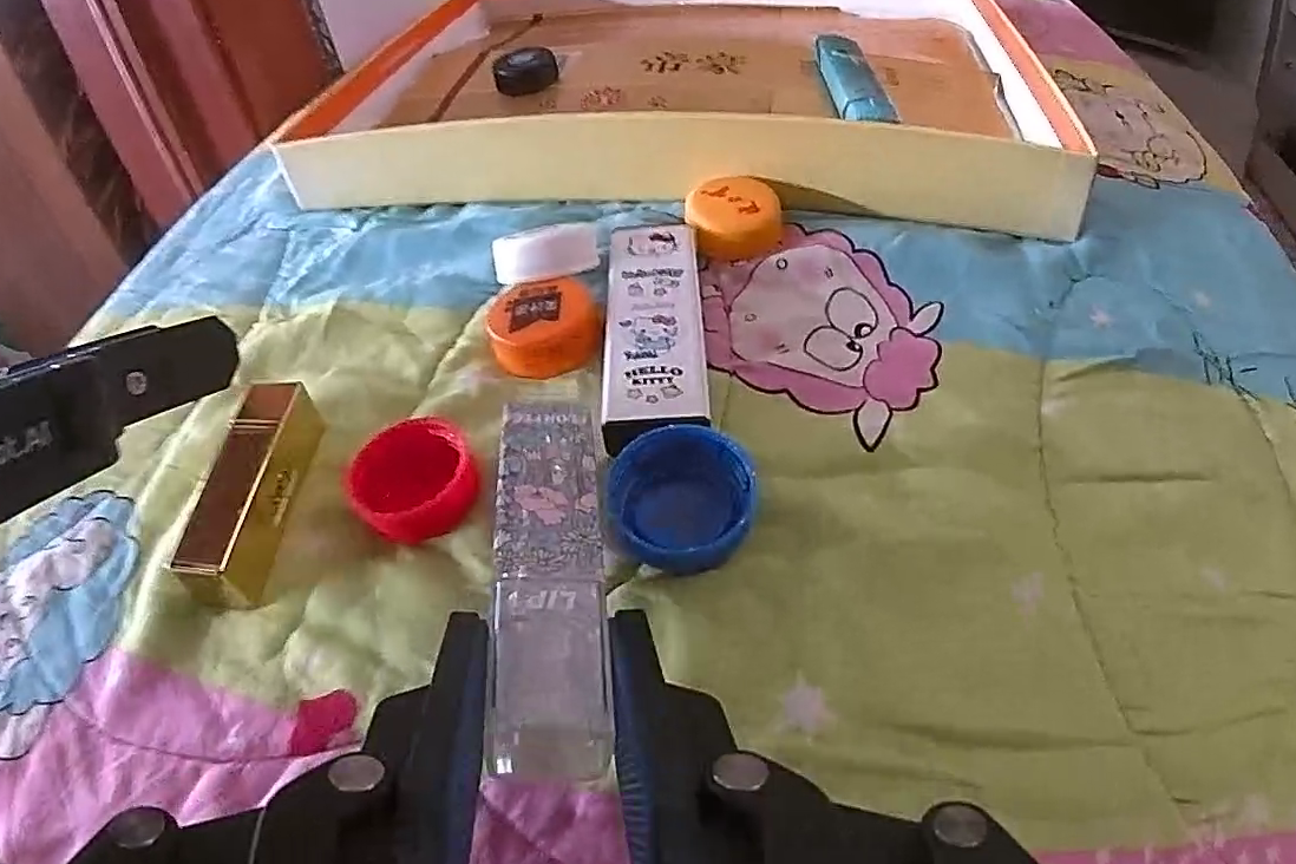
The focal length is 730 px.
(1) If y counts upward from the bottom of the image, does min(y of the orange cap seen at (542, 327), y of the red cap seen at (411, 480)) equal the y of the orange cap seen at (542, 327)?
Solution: No.
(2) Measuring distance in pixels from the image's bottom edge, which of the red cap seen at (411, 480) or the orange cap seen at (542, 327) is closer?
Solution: The red cap.
